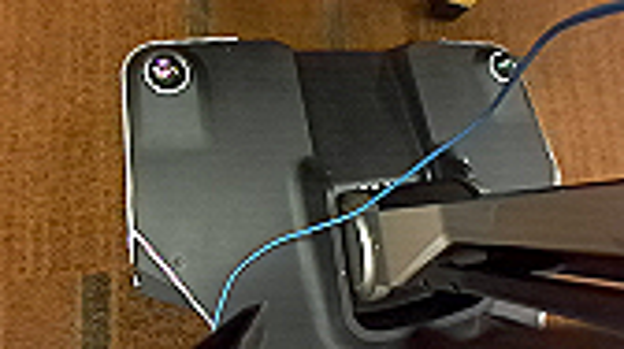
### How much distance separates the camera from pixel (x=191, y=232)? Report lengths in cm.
roughly 38.7 cm

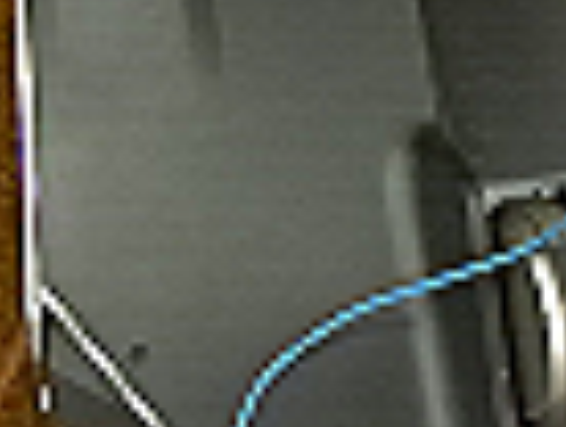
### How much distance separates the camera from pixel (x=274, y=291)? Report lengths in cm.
roughly 39.8 cm

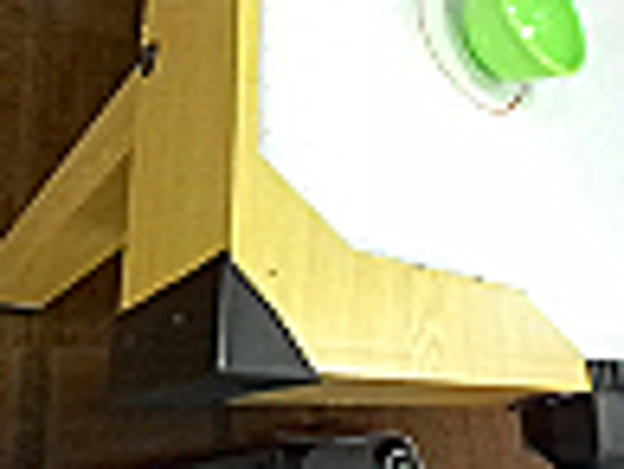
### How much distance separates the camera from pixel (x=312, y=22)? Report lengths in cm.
roughly 35.9 cm

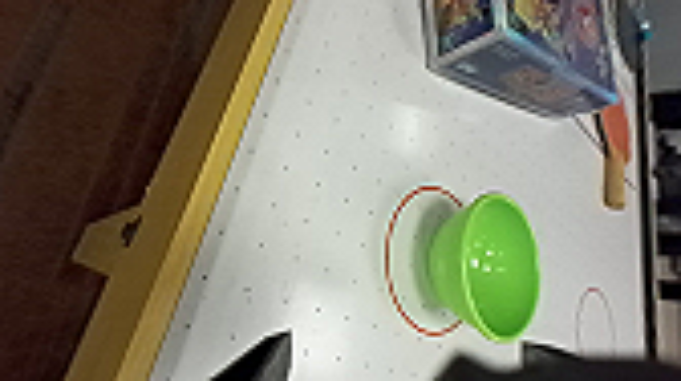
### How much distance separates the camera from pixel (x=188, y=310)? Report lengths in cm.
roughly 19.4 cm

